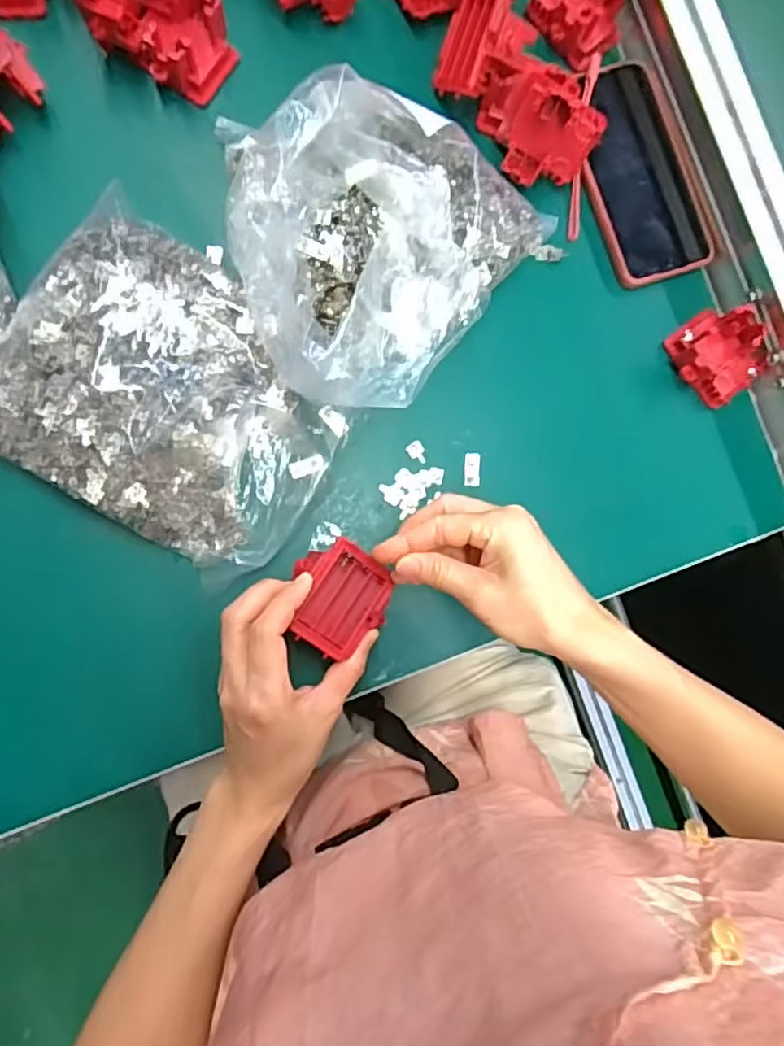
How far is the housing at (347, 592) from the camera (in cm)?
40.4
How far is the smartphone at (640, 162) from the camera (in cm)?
47.9
